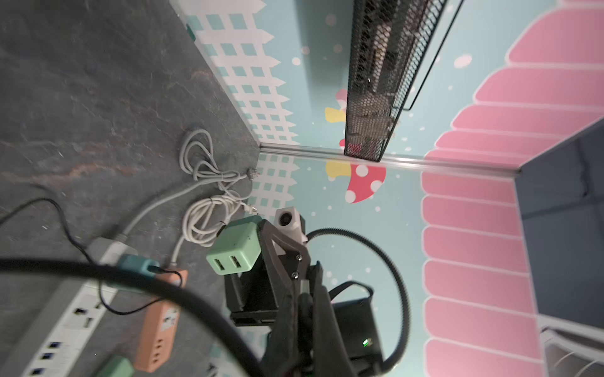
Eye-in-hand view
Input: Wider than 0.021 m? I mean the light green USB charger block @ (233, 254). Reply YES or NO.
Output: YES.
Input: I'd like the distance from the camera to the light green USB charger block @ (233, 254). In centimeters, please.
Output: Roughly 18.1 cm.
